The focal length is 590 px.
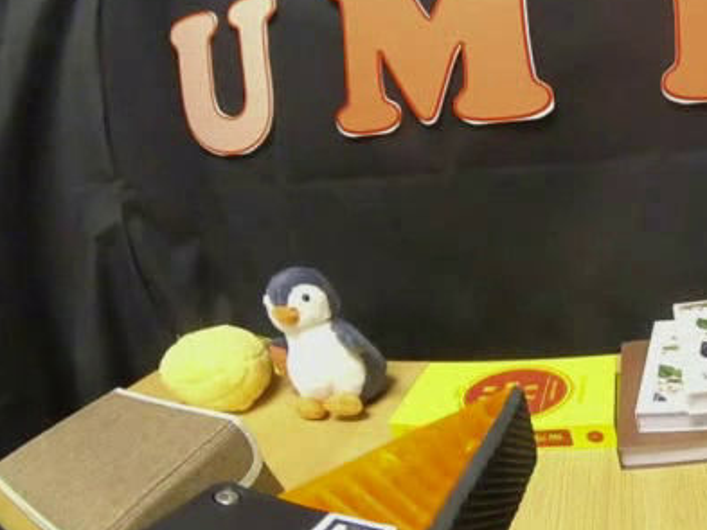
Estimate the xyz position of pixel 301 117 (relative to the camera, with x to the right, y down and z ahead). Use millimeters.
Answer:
(-99, -268, 983)

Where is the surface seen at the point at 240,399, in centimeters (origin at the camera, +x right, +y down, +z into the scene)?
(-18.2, 21.4, 82.2)

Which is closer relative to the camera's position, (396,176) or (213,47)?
(396,176)

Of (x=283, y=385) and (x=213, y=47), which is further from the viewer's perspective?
(x=213, y=47)

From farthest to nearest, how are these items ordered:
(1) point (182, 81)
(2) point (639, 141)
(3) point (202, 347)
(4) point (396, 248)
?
(1) point (182, 81), (4) point (396, 248), (3) point (202, 347), (2) point (639, 141)

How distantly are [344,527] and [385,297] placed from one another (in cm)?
91.1

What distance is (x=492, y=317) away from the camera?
0.913 meters

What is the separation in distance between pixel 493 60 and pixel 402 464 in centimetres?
77.0

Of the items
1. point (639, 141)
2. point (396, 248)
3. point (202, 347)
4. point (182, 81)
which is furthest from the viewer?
point (182, 81)

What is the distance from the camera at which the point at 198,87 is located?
1.106 m

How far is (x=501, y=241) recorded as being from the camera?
0.861 metres

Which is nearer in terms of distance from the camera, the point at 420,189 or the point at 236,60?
the point at 420,189

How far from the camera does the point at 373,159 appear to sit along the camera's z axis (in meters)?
0.929

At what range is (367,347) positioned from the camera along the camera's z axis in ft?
2.613

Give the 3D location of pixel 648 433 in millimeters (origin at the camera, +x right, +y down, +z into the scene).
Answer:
(253, 193, 491)

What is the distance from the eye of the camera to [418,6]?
2.650 feet

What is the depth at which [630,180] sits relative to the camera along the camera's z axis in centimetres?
73.0

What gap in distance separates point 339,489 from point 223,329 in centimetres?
80.5

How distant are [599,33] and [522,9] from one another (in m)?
0.119

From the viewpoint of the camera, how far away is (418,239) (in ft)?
3.063

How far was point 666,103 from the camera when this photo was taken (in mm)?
669

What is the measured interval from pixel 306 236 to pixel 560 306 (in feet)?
1.503

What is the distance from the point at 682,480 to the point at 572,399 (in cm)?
16.1
